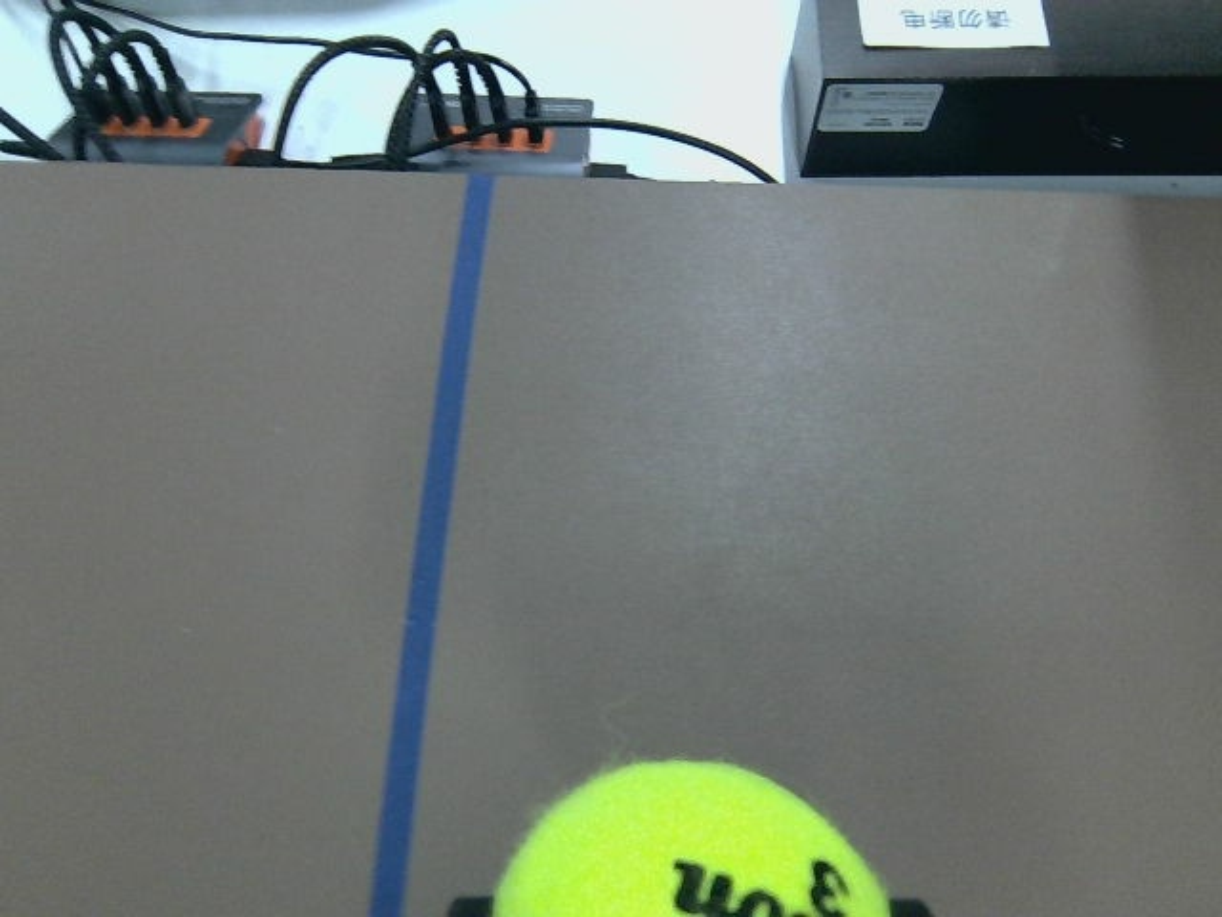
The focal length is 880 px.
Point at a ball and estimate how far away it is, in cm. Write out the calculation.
Location: (659, 839)
Edge pixels: (527, 838), (842, 838)
Apparent size = 842 − 527 = 315 px
True size ≈ 5.2 cm
Distance = focal length × true size / apparent size = 880 × 5.2 / 315 = 14.5 cm
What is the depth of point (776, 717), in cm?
28.4
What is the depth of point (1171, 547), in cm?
29.0
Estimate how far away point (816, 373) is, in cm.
32.0
